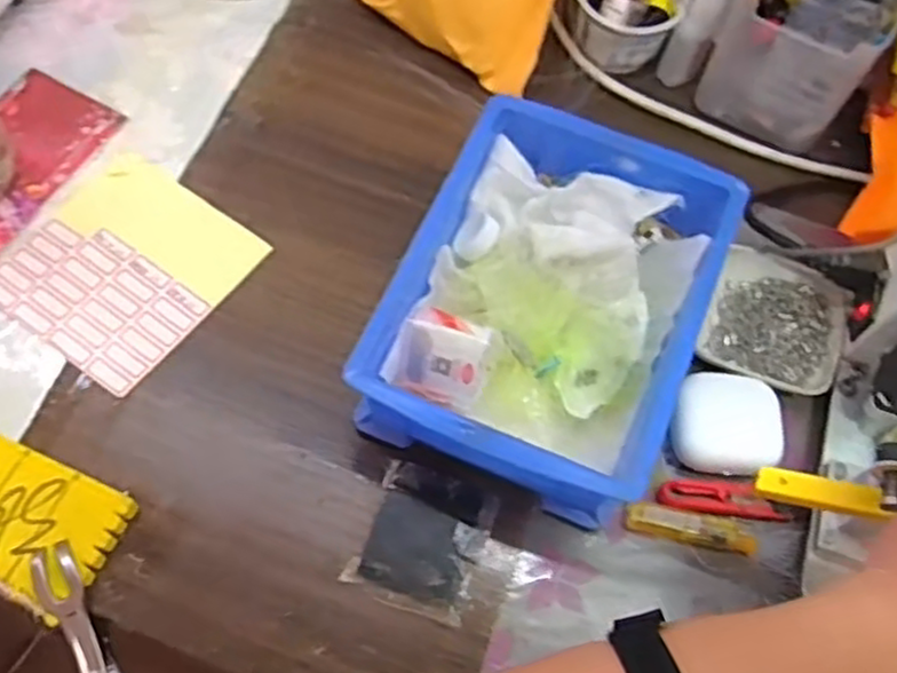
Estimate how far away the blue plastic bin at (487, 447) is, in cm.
52.3
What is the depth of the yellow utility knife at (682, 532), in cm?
50.2
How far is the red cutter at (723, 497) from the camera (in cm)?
50.7
